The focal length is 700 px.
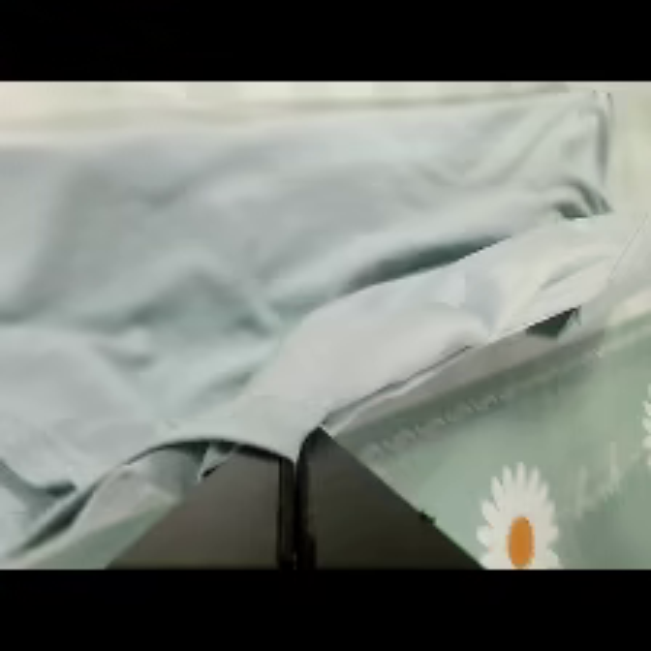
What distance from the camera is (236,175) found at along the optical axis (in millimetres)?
382

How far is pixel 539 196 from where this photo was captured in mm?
587

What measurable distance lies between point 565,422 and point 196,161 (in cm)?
39.7

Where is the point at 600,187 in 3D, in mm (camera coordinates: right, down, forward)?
(284, -143, 669)

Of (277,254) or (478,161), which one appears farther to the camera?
(478,161)

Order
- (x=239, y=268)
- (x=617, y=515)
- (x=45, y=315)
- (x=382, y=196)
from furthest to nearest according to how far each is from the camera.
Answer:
(x=617, y=515) → (x=382, y=196) → (x=239, y=268) → (x=45, y=315)

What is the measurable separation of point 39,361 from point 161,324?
6.4cm

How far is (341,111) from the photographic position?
443 mm

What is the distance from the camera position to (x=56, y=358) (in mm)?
306

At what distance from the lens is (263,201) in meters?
0.393

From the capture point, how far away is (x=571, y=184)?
0.630 meters

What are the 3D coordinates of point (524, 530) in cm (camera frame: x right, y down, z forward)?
(17.0, 14.9, 53.6)

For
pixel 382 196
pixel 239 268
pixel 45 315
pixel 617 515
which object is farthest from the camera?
pixel 617 515

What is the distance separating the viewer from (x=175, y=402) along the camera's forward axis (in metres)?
0.342

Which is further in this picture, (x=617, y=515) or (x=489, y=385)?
(x=617, y=515)

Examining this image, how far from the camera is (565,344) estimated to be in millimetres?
609

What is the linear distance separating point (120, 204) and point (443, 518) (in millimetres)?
295

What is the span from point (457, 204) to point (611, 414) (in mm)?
282

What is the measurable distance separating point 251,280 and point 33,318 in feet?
0.397

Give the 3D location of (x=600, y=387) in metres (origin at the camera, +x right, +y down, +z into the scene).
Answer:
(0.274, 0.047, 0.646)

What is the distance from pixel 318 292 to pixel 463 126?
21.3cm

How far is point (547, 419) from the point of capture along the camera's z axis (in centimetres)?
57.5

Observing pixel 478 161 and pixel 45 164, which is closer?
pixel 45 164
